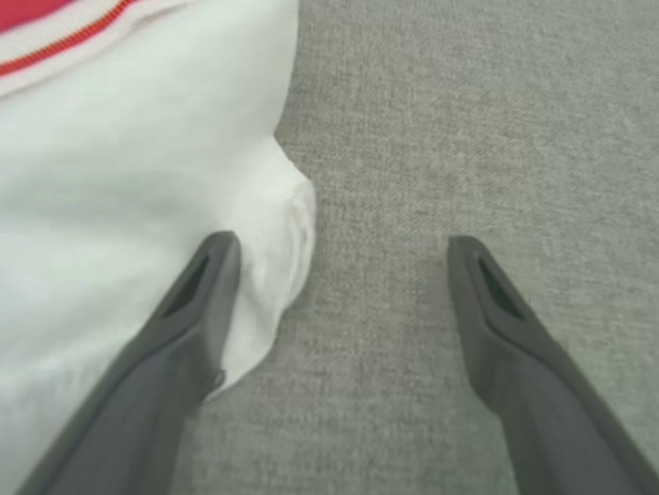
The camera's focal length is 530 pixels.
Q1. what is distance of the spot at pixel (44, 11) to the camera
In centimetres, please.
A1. 10.7 centimetres

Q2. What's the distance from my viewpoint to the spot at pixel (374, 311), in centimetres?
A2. 9.8 centimetres

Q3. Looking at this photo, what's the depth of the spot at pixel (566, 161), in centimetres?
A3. 13.0 centimetres

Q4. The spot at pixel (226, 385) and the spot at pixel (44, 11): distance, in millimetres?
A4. 87 millimetres

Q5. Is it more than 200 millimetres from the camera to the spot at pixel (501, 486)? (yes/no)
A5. no

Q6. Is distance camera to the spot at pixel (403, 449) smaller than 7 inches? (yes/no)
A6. yes

